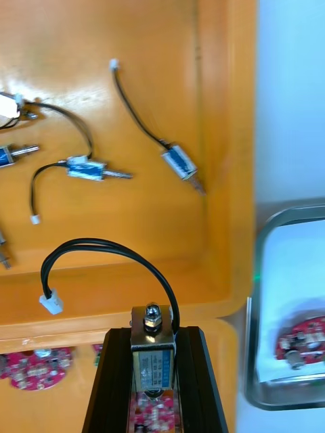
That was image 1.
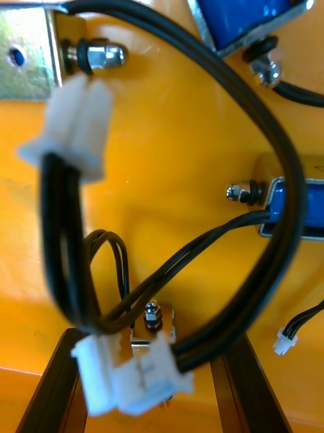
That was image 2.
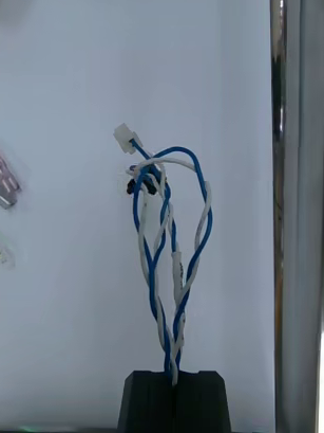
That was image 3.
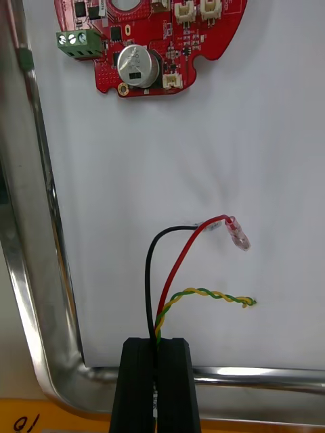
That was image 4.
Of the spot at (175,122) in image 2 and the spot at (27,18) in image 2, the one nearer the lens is the spot at (27,18) in image 2.
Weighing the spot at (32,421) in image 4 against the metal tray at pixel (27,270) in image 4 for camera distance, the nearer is the metal tray at pixel (27,270) in image 4.
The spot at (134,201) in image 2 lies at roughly seven centimetres from the camera.
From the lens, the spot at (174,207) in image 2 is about seven centimetres away.
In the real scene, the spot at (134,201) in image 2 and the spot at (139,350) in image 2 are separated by five centimetres, point to point.
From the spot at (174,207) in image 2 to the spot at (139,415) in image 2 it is eleven centimetres.
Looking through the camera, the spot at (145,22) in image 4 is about twelve centimetres away.
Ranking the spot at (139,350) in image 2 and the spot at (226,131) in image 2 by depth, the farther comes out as the spot at (139,350) in image 2.
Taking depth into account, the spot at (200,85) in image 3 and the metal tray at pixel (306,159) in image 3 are five centimetres apart.
